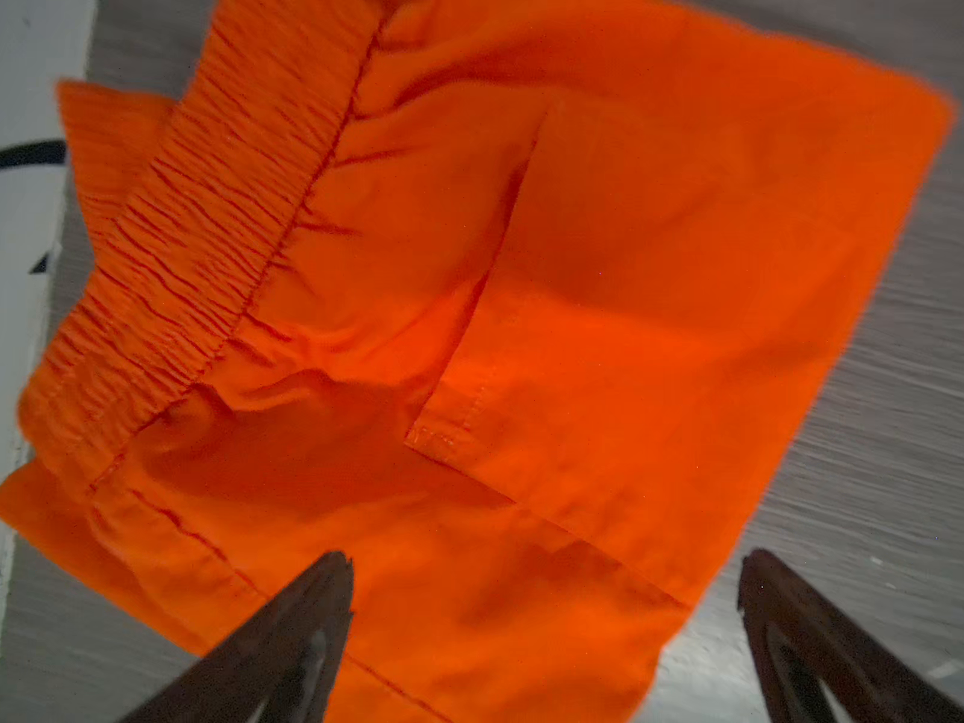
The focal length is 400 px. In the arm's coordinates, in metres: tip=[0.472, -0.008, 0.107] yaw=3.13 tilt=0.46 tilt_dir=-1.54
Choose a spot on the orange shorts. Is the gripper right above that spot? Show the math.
Orange shorts: pixel (513, 282)
Spot straight below the gripper: (540, 478)
Offset right in the picture ≈ -0.010 m
Offset up in the picture ≈ 0.076 m
Picture right, in the arm's axes = (cos(yaw), sin(yaw)) = (cos(3.13), sin(3.13)) = (-1.000, 0.012)
Picture up, in the arm's axes = (-sin(yaw), cos(yaw)) = (-0.012, -1.000)
Move = offset right · picture right + offset up · picture up = -0.010 · (-1.000, 0.012) + 0.076 · (-0.012, -1.000) = (0.009, -0.076) m
Goal = tip + move = (0.472, -0.008) + (0.009, -0.076) = (0.481, -0.084) m
Distance to move = √(0.009² + (-0.076)²) = 0.077 m
Lined up (within 0.02 m)? 0.077 ≥ 0.02, so no
